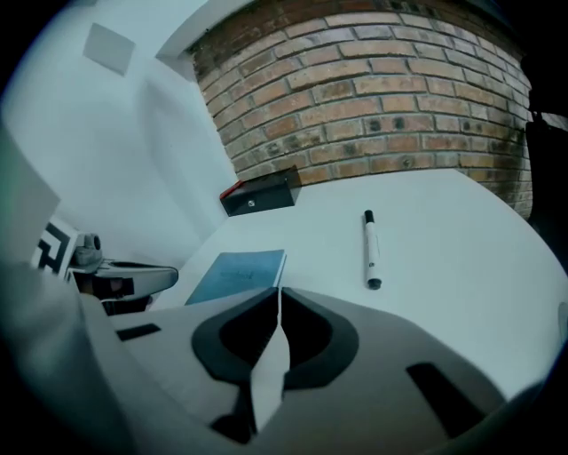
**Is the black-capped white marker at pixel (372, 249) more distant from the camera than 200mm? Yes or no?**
No

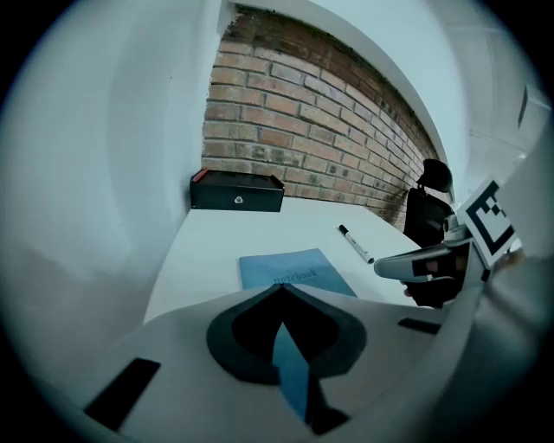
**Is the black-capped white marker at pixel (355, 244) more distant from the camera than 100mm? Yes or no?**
Yes

